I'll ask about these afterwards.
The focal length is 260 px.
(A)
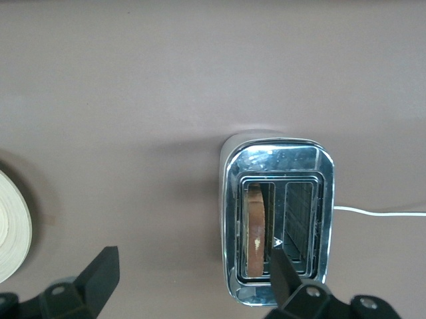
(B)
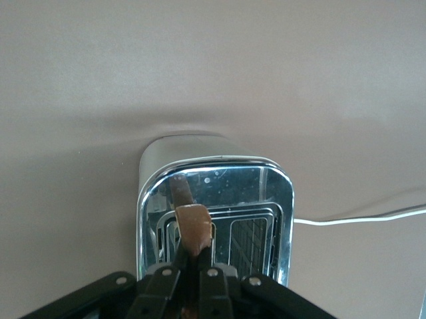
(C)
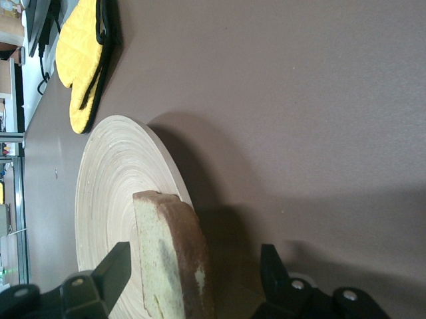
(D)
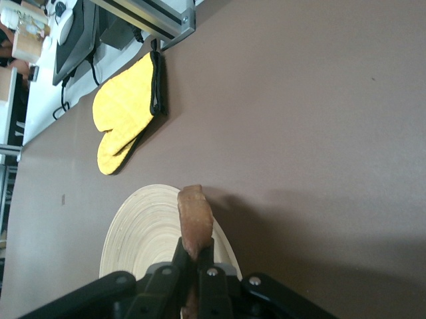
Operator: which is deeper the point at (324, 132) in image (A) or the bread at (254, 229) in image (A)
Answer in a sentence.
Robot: Ranking the point at (324, 132) in image (A) and the bread at (254, 229) in image (A) by depth, the farther comes out as the point at (324, 132) in image (A).
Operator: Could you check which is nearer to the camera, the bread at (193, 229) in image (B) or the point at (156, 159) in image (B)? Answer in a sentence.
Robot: In the depth comparison of the bread at (193, 229) in image (B) and the point at (156, 159) in image (B), the closer one is the bread at (193, 229) in image (B).
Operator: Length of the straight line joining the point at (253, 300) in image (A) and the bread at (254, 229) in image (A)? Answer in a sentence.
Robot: The actual distance between the point at (253, 300) in image (A) and the bread at (254, 229) in image (A) is close to 5.3 inches.
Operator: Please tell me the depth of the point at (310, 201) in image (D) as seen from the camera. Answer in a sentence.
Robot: The estimated depth of the point at (310, 201) in image (D) from the camera is 10.0 inches.
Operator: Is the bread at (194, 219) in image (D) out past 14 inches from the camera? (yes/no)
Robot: no
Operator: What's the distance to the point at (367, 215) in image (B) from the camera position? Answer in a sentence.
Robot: Relative to the camera, the point at (367, 215) in image (B) sits at a depth of 21.0 inches.
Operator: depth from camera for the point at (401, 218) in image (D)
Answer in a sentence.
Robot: The point at (401, 218) in image (D) has a depth from the camera of 8.0 inches.
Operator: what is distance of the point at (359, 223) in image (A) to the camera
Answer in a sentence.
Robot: The range from the camera to the point at (359, 223) in image (A) is 21.9 inches.
